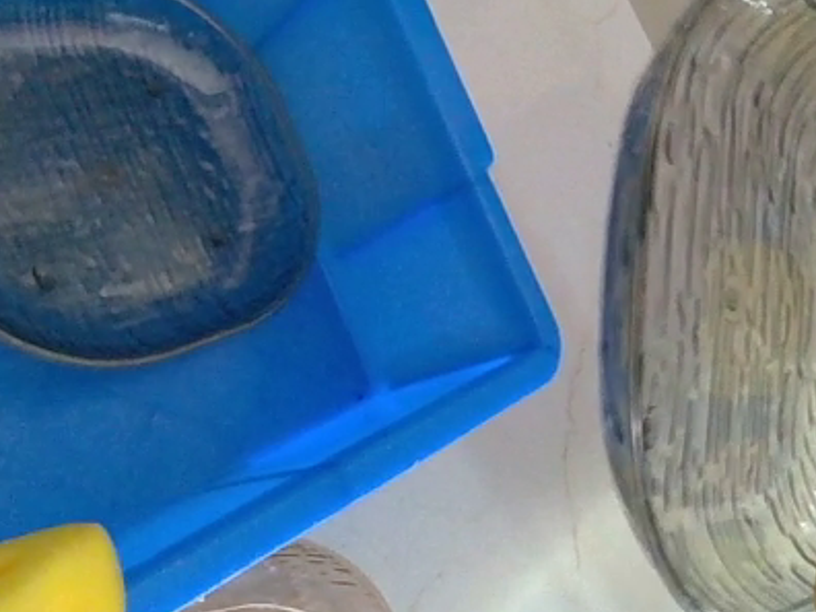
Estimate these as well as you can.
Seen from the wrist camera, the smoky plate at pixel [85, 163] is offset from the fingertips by 131 mm to the left.
